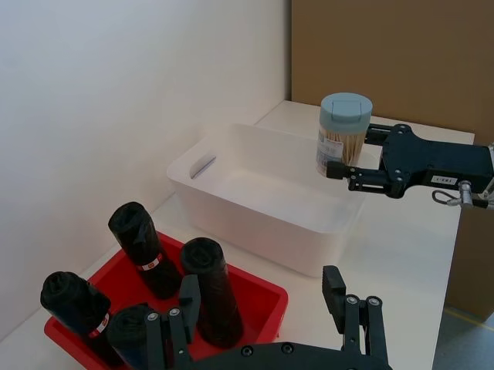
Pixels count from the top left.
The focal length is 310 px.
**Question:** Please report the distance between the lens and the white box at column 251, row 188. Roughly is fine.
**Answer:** Approximately 62cm.

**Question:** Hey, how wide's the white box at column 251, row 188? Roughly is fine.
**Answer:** Approximately 22cm.

